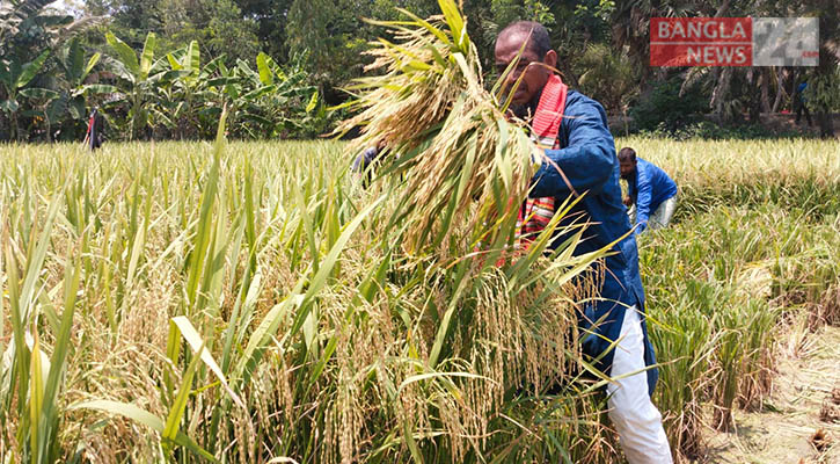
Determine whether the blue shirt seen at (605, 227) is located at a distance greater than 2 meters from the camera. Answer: yes
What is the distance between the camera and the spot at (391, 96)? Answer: 3.0 meters
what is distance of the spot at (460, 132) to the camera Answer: 2.8 meters
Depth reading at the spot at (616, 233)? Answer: 3.2 meters
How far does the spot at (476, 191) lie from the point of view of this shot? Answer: 2.9 meters
